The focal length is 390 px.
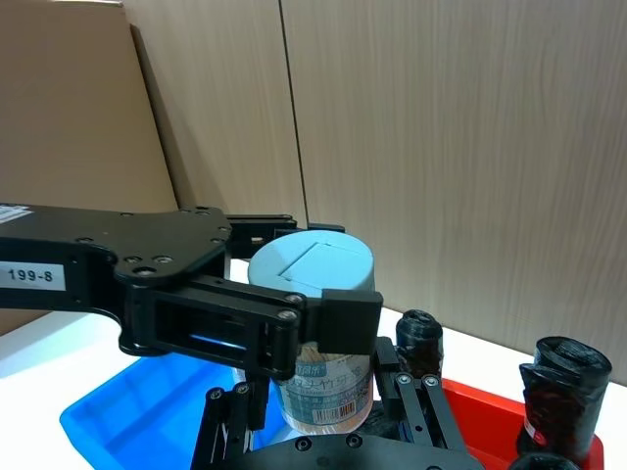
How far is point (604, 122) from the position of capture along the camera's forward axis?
36.0 centimetres

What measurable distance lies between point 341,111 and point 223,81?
0.24 metres

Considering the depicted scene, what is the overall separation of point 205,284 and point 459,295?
1.607 feet

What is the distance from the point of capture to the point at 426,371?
1.093ft

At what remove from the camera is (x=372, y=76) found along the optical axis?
48.9 centimetres

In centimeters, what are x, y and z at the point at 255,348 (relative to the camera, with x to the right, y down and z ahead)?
(-1.6, 3.2, 10.9)

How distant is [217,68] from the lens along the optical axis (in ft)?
2.13

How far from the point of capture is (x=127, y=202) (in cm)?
80.1

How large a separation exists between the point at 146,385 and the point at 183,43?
1.842 feet

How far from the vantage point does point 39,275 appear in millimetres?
122

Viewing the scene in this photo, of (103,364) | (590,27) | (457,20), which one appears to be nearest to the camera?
(590,27)

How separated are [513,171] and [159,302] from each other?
16.85 inches

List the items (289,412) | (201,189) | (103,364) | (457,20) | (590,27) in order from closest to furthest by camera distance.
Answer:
(289,412) → (590,27) → (457,20) → (103,364) → (201,189)

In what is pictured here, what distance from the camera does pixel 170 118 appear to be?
0.79 m

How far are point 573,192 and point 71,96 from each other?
2.569ft

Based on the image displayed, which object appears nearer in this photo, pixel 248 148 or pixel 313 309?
pixel 313 309

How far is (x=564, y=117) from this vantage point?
0.38 metres

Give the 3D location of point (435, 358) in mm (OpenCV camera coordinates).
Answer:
(106, 106, 331)

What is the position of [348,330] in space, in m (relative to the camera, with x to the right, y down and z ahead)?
(0.012, 0.032, 0.128)

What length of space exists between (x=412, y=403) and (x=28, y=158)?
2.479ft

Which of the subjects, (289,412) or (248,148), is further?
(248,148)

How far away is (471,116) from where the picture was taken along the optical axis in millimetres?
433
